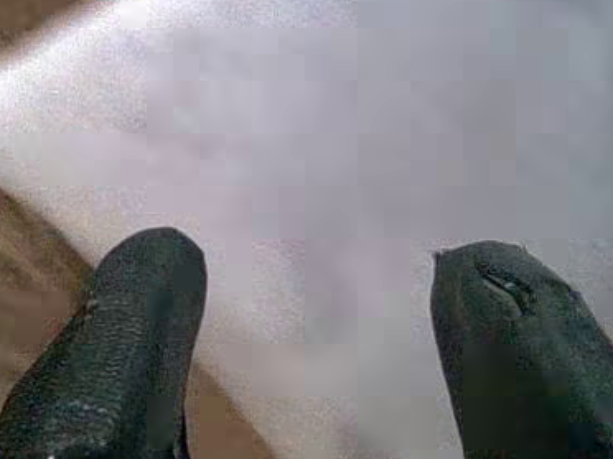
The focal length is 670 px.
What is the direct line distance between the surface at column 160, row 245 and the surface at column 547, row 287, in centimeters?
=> About 4.7 cm, straight-line.
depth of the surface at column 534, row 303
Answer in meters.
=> The surface at column 534, row 303 sits about 0.078 m away.
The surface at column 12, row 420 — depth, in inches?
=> Somewhere near 2.4 in.
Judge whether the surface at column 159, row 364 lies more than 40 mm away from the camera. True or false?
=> True
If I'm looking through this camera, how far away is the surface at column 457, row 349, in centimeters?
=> 9.1 cm, roughly.
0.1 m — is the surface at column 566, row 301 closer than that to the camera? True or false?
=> True
